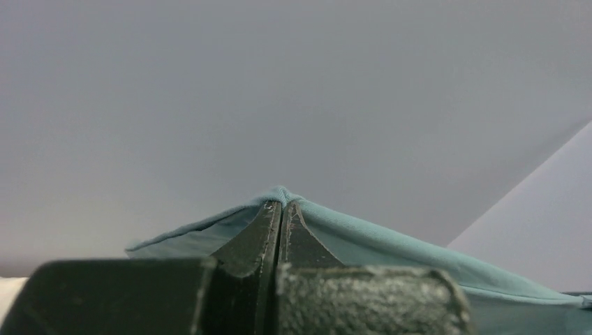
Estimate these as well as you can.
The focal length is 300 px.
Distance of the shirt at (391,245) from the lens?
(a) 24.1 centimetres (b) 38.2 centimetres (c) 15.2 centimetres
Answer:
a
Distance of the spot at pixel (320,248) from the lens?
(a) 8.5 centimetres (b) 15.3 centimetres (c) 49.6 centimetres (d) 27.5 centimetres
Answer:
a
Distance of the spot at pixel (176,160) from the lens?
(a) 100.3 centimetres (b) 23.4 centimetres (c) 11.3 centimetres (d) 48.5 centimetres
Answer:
d
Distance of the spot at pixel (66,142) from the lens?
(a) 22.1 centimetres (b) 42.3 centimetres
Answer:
b
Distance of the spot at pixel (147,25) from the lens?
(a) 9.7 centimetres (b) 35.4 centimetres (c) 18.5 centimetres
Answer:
b
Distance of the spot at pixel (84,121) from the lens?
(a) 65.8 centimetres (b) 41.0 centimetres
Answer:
b
